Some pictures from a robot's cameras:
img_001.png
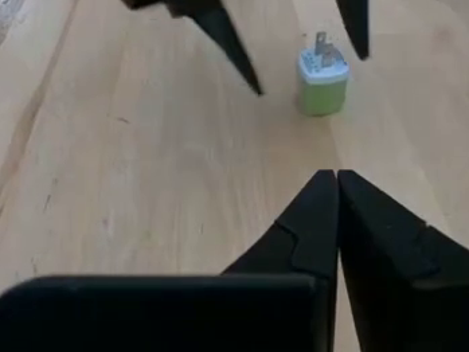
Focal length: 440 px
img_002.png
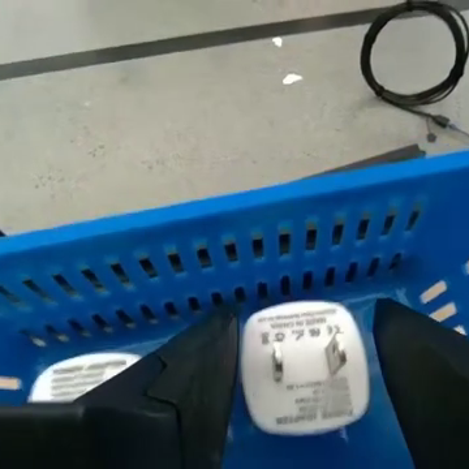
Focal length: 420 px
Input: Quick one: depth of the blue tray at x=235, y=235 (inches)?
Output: 4.0 inches.
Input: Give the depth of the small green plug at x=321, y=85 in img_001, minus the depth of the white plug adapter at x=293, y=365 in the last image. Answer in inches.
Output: 6.8 inches.
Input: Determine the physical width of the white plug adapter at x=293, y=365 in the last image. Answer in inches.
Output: 1.2 inches.
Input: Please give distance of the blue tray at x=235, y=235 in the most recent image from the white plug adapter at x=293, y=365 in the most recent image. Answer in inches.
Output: 1.3 inches.
